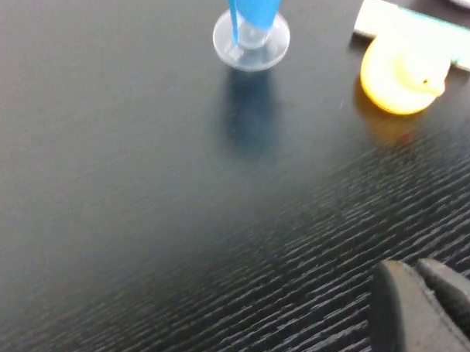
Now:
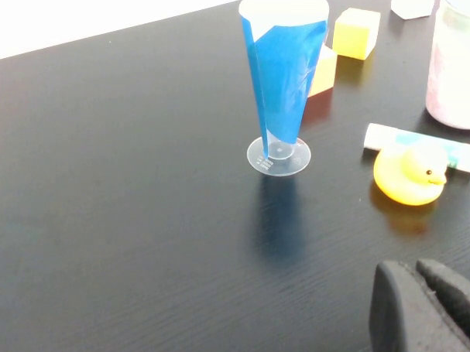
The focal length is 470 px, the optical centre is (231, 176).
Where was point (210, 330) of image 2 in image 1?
[170, 264]
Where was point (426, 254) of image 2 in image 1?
[408, 173]
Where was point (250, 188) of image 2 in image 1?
[216, 85]
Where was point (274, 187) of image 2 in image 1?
[244, 85]
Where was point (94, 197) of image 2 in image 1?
[30, 94]
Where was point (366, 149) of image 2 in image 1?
[356, 35]
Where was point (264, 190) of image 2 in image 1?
[232, 89]
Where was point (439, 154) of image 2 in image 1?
[441, 56]
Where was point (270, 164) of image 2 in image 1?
[240, 53]
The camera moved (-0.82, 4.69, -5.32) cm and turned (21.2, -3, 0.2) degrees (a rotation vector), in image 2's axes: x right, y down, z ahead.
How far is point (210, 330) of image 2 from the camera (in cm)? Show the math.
In image 1: (170, 264)
Lens distortion: small
Without the rotation = (170, 264) rotated by (-21.2, 3, -0.2) degrees = (188, 466)
Disparity in y = 466 - 330 = 136 px
Pixels from centre = 466 - 176 = 290 px
Depth = (focal length × move down - pixels from centre × move ahead) / disparity = (470 × 4.69 - 290 × (-5.32)) / 136 = (2204.3 - (-1542.8)) / 136 = 3747.1 / 136 = 27.6 cm
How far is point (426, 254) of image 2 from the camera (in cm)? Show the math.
In image 1: (408, 173)
Lens distortion: small
Without the rotation = (408, 173) rotated by (-21.2, 3, -0.2) degrees = (451, 356)
Disparity in y = 356 - 254 = 102 px
Pixels from centre = 356 - 176 = 180 px
Depth = (focal length × move down - pixels from centre × move ahead) / disparity = (470 × 4.69 - 180 × (-5.32)) / 102 = (2204.3 - (-957.6)) / 102 = 3161.9 / 102 = 31.0 cm
